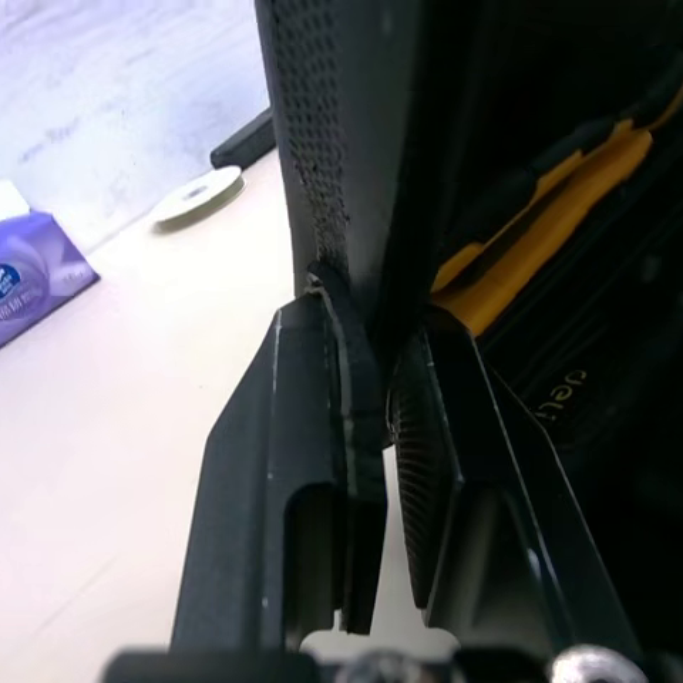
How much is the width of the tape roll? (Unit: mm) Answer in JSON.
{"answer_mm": 37}
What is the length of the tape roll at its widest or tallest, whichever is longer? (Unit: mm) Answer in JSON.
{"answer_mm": 103}
